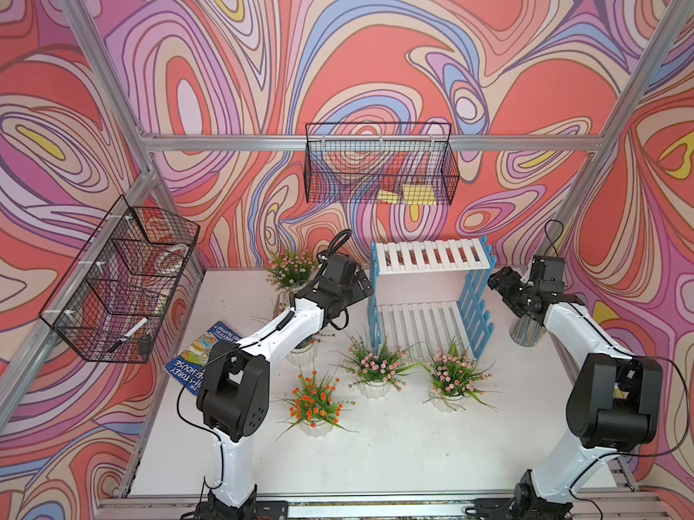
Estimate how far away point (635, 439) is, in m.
0.491
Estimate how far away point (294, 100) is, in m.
0.863
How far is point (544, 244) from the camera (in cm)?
118.6
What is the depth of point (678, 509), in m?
0.733
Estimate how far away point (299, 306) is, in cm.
64.3
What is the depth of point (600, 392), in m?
0.490
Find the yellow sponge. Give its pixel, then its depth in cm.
(411, 197), 85.0 cm
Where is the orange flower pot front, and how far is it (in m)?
(311, 409), 0.750 m
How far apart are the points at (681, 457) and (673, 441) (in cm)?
3.2
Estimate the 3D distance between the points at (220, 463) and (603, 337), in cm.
64.7
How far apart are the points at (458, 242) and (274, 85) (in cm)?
58.9
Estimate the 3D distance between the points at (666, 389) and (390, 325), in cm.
64.7
